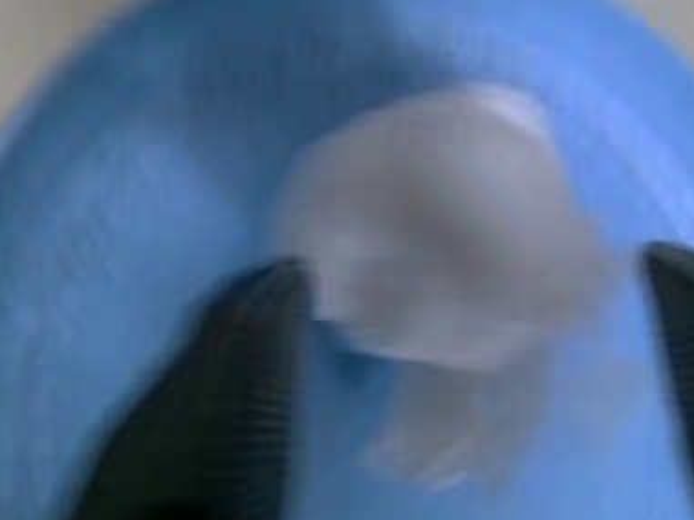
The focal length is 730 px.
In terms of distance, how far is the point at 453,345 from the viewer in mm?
136

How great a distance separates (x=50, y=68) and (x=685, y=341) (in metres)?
0.119

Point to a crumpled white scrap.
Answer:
[436, 231]

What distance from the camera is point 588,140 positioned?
17.6 cm

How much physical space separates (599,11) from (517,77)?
4.6cm

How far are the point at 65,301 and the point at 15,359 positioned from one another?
1.2 cm

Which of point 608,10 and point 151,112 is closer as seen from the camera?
point 151,112

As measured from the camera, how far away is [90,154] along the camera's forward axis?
134 mm

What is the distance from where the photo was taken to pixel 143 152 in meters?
0.136

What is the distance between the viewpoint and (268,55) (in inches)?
5.90

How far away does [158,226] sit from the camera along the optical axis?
0.134m

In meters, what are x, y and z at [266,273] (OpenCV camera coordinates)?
(-0.010, 0.002, 0.095)

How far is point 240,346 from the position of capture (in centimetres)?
7.5

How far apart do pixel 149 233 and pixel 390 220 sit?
0.149 feet

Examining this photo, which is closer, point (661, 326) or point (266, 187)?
point (661, 326)

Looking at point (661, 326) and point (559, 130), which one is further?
point (559, 130)

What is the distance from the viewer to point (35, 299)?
12.4cm

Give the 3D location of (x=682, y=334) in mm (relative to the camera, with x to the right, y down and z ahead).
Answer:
(42, 9, 88)
